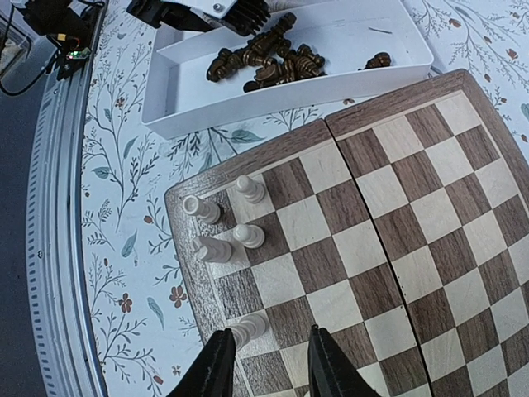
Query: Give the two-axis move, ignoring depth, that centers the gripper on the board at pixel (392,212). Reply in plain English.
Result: Depth aside, aligning with the board needs a move of 0.083 m to the right and 0.003 m up.
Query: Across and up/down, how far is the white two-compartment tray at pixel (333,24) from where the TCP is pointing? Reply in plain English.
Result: Getting the TCP in line with the white two-compartment tray takes 0.071 m to the right and 0.143 m up.
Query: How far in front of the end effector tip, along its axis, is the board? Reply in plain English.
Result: Along the tool axis, the board sits beyond the tool tip by 0.091 m.
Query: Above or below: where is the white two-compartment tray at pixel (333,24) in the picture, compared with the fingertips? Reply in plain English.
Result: In the picture, the white two-compartment tray at pixel (333,24) is above the fingertips.
